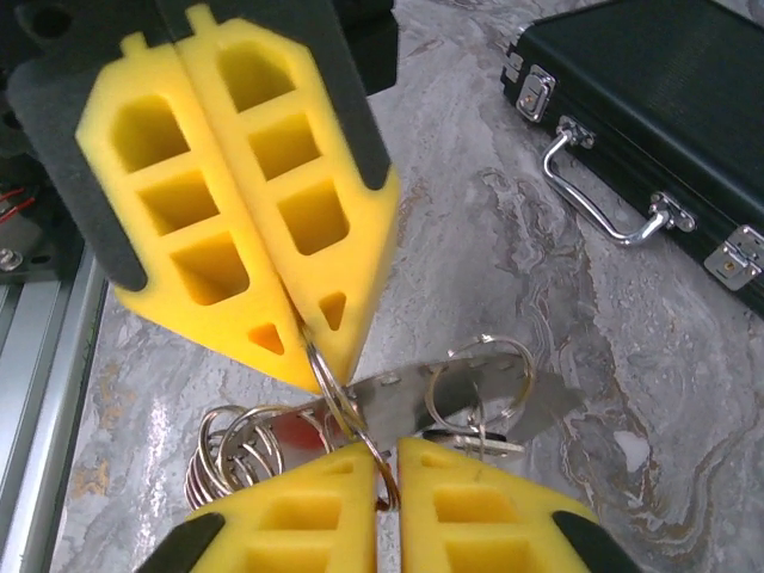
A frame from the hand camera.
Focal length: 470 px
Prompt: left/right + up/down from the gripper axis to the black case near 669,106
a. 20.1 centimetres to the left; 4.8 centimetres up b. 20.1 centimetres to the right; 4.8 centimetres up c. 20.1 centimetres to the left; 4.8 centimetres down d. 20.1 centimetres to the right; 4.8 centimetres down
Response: b

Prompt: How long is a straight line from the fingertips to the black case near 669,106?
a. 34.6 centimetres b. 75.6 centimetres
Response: a

